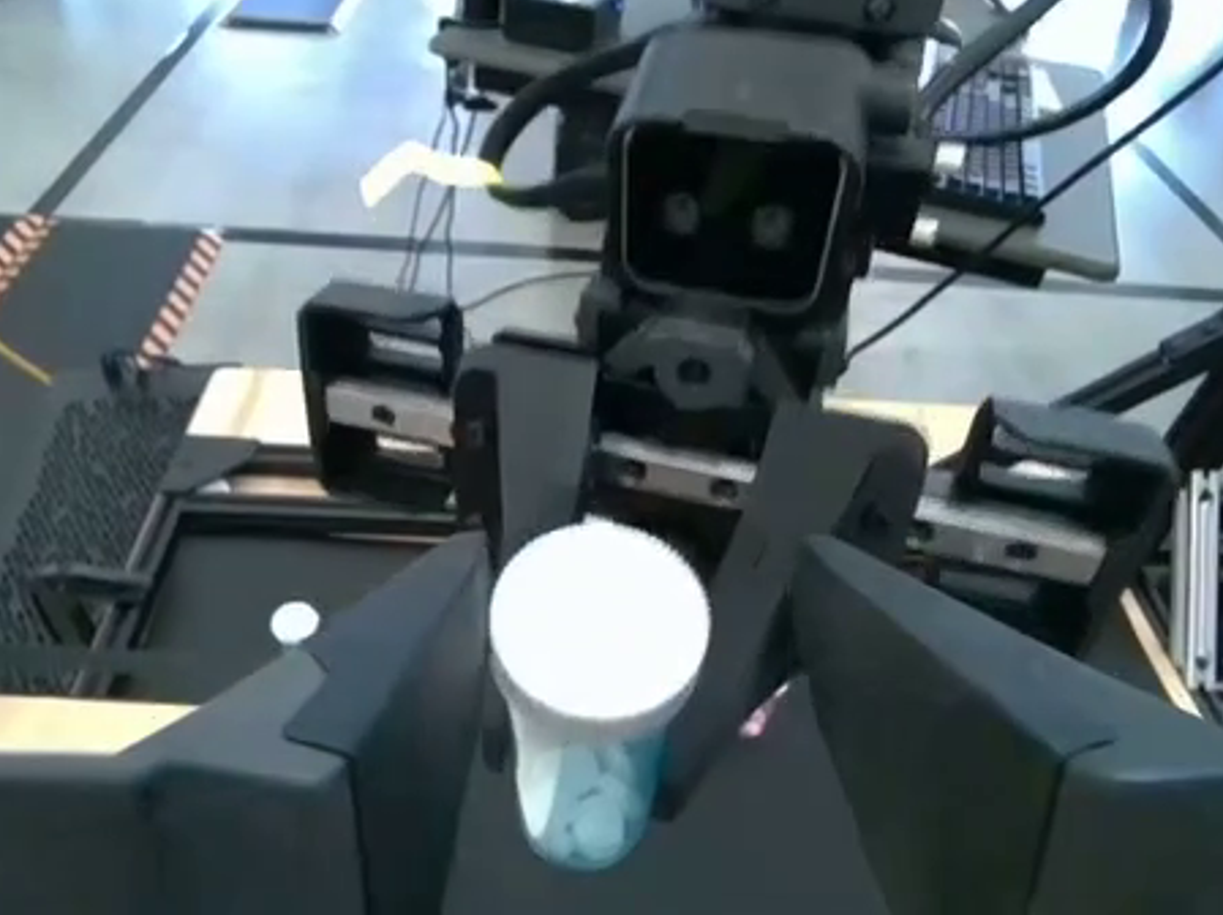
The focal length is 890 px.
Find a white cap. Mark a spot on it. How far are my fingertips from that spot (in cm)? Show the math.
Where the fingertips would meet: at (636, 588), depth ≈ 11.0 cm
White cap: at (597, 619), depth ≈ 10.5 cm
Ahead = object depth - fingertip depth = 10.5 - 11.0 = -0.5 cm
Right of the fingertips ≈ -0.5 cm
Down from the fingertips ≈ 0.3 cm
Total distance = √(ahead² + right² + down²) = √((-0.5)² + (-0.5)² + 0.3²) = 0.8 cm
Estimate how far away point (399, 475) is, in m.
0.237
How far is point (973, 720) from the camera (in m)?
0.067
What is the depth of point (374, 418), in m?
0.218
